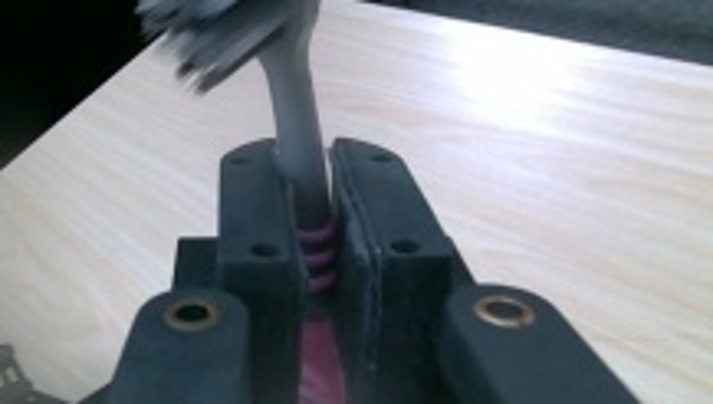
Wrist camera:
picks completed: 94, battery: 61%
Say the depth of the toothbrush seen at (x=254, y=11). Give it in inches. From the lens, the toothbrush seen at (x=254, y=11) is about 3.1 inches away.
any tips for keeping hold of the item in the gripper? Grip the handle firmly, keep bristles clear.
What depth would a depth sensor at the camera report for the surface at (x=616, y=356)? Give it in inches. The range from the camera to the surface at (x=616, y=356) is 13.9 inches.
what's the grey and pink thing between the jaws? It looks like a toothbrush with a grey and pink handle.
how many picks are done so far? 94 picks have been completed so far.
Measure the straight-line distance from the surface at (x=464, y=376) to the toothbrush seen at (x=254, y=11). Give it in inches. As the crow flies, the surface at (x=464, y=376) to the toothbrush seen at (x=254, y=11) is 1.7 inches.
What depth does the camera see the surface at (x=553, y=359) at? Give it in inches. Looking through the camera, the surface at (x=553, y=359) is about 2.6 inches away.
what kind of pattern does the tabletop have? The tabletop has a light wood grain pattern.
